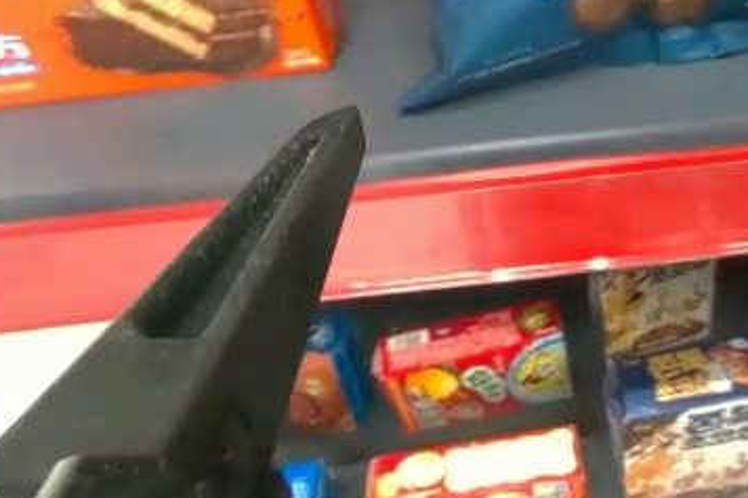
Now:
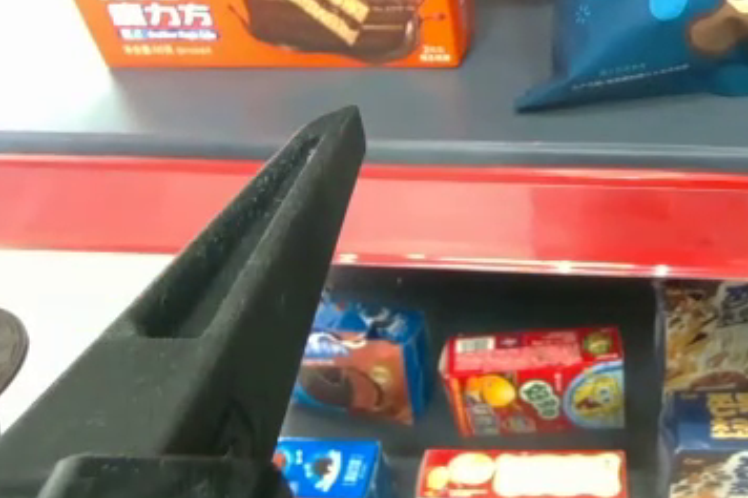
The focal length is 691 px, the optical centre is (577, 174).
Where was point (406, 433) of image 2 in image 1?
[350, 441]
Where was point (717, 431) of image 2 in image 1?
[662, 394]
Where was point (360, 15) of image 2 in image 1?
[206, 26]
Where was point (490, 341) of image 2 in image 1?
[424, 334]
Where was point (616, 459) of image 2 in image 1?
[568, 434]
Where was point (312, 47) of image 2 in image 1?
[156, 67]
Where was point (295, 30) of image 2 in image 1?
[131, 50]
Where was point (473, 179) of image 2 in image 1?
[360, 198]
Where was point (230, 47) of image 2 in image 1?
[56, 78]
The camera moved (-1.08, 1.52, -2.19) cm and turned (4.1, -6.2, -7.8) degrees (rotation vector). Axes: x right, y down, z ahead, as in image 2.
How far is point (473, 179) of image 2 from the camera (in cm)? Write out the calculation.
Same point in image 1: (360, 198)
Lens distortion: small
Corrected for the turn = (360, 198) rotated by (-4.1, 6.2, 7.8) degrees = (434, 222)
Shift in y = 222 − 179 = 43 px
Pixels from centre = 222 − 174 = 48 px
Depth = (focal length × move down − pixels from centre × move ahead) / shift = (691 × 1.52 − 48 × (-2.19)) / 43 = (1050.32 − (-105.12)) / 43 = 1155.44 / 43 = 26.9 cm
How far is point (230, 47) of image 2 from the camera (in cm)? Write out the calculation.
Same point in image 1: (56, 78)
Lens distortion: too large to triangulate
Depth by eye ≈ 32.5 cm
